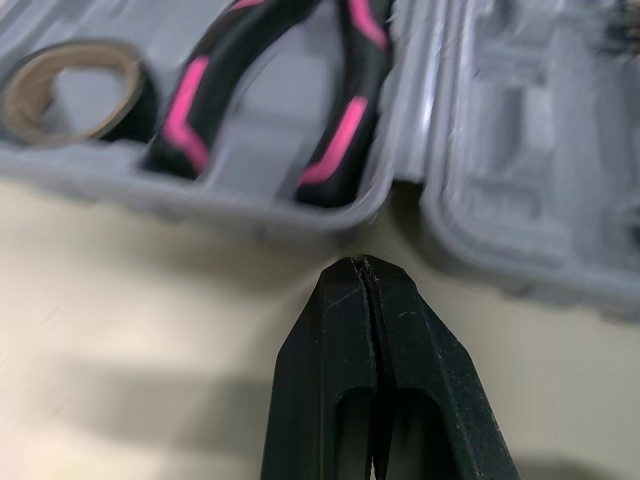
In this picture, how far from the camera is point (x=193, y=87)? 105 mm
Tell me the distance between point (x=371, y=289) and point (x=489, y=199). 48 mm
If I'm looking through this camera, how far away is point (x=371, y=289)? 80 mm
Could you estimate how far point (x=489, y=199) is from the camera? 105 mm
Measure how far point (x=438, y=168) and point (x=8, y=151) are from each other. 108 mm
Point (x=438, y=168) is how far from the camera? 92 mm
